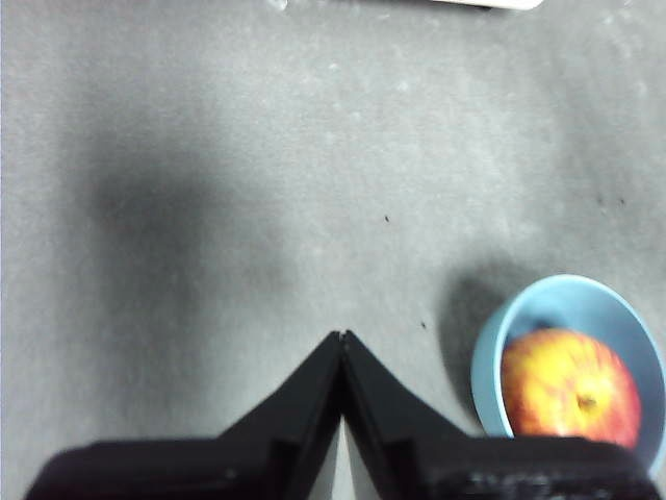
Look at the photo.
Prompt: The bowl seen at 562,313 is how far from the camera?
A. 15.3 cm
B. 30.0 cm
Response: B. 30.0 cm

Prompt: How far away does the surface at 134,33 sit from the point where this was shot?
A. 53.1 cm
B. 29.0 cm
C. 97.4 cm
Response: B. 29.0 cm

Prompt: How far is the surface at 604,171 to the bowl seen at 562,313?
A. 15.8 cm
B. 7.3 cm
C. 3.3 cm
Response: A. 15.8 cm

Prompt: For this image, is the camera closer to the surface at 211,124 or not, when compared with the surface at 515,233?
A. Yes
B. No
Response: A. Yes

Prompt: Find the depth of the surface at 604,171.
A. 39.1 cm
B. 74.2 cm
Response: A. 39.1 cm

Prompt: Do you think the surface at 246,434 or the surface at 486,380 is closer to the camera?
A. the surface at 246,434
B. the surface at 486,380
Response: A. the surface at 246,434

